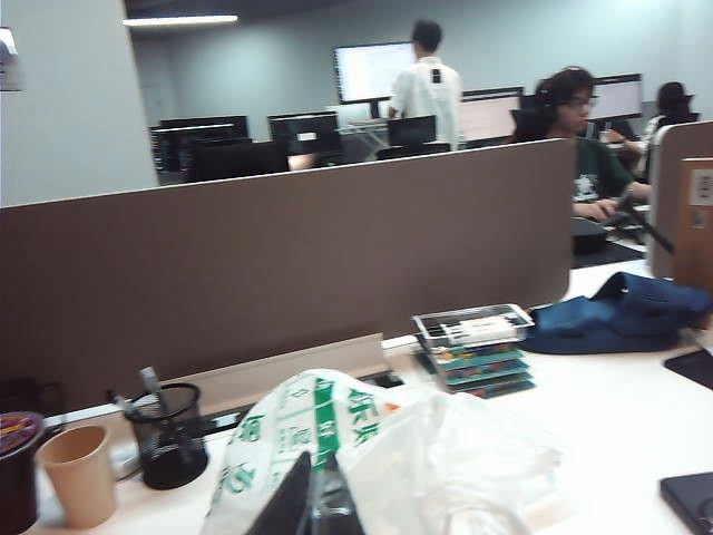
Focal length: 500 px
pixel (556,56) further than 10 m from cam
Reply YES or NO.
NO.
pixel (145,171) further than 4.7 m from cam
Reply YES or NO.
NO.
pixel (647,67) further than 2 m from cam
Reply YES or NO.
YES.
pixel (684,477) further than 1 m from cam
Reply YES or NO.
NO.
pixel (173,147) further than 5 m from cam
Reply YES or NO.
NO.
